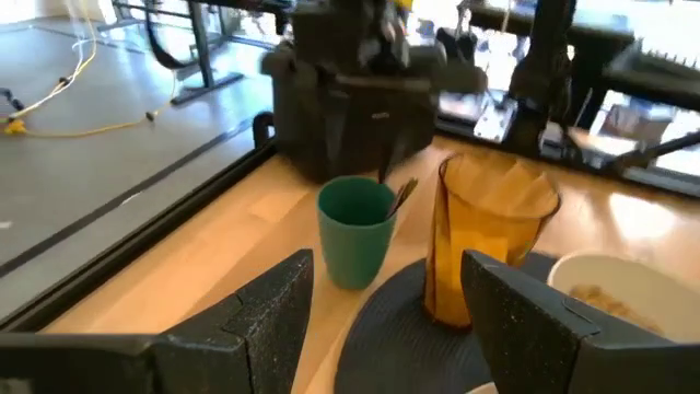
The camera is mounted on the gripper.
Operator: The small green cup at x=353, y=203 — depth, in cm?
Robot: Around 36.1 centimetres
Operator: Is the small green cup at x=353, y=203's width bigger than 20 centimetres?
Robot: No
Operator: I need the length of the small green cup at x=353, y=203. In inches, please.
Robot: Around 4.6 inches
